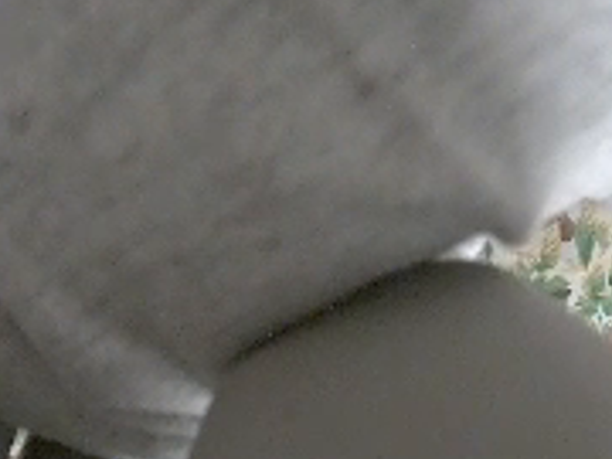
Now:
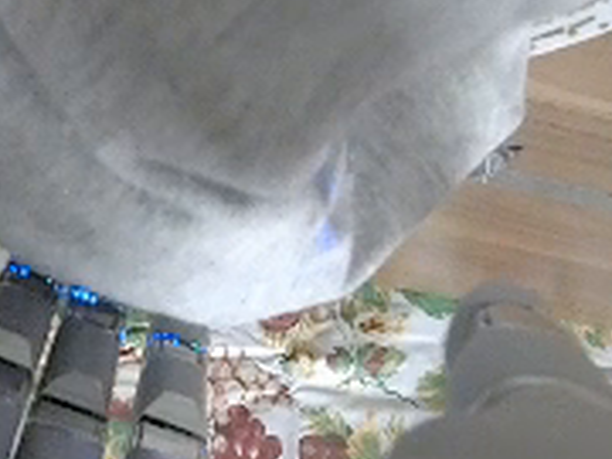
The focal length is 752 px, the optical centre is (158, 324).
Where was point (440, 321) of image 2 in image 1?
hidden
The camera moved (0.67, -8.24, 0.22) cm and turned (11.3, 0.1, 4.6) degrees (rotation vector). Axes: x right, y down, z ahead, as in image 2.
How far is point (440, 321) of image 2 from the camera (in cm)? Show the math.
Same point in image 1: hidden, so can't triangulate
Depth by eye ~ 63.9 cm
